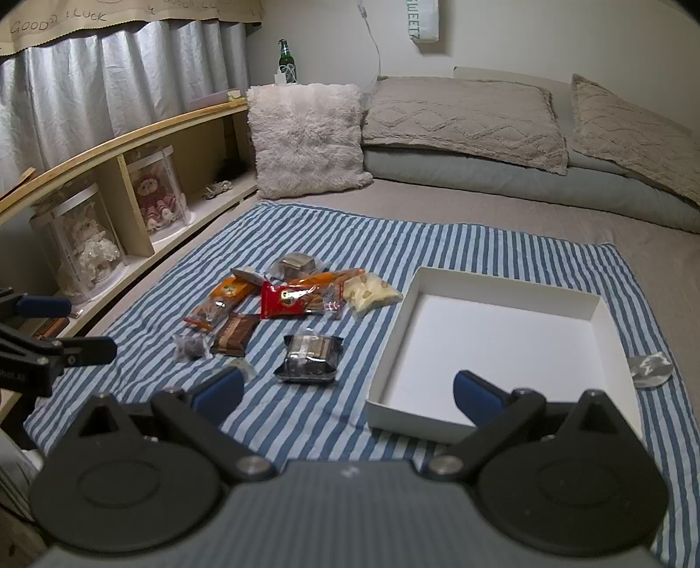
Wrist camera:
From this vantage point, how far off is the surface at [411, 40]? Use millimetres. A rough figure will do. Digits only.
1015
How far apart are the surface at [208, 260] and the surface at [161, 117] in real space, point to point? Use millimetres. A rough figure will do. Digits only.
679
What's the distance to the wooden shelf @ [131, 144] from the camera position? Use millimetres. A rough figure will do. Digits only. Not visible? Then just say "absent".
520
